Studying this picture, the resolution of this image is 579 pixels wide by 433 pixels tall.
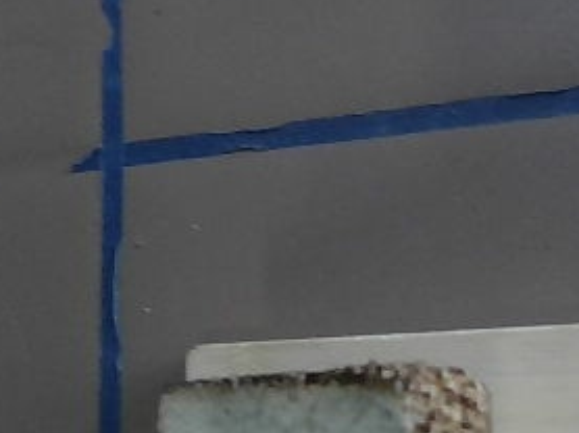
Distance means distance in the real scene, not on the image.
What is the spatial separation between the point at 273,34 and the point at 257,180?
58 mm

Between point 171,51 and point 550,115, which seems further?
point 171,51

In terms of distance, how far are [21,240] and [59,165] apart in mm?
35

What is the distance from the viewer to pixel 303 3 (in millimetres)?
379

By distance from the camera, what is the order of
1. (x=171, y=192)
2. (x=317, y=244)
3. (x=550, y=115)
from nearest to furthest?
(x=550, y=115) < (x=317, y=244) < (x=171, y=192)

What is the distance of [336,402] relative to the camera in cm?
22.8

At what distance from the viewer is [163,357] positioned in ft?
1.232

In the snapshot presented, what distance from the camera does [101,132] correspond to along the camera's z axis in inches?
15.87

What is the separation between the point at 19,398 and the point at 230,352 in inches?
4.03

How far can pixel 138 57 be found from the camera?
0.403 metres

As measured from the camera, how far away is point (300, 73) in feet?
1.229

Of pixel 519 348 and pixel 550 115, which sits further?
pixel 550 115

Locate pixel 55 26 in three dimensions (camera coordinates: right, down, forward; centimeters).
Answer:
(-10.0, -8.1, 42.1)

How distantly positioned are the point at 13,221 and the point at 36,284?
0.030 meters

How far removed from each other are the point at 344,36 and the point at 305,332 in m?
0.114

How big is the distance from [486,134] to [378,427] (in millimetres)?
154

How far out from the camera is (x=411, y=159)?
0.353 meters

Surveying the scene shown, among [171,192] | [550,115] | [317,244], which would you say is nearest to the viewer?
[550,115]

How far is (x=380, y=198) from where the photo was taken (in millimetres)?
355

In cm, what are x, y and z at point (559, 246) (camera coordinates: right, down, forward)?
(9.3, 1.0, 32.8)

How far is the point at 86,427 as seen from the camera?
38.3 centimetres

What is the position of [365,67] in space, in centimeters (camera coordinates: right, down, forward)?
(2.9, -5.6, 36.5)

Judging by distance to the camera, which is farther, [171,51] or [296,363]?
[171,51]
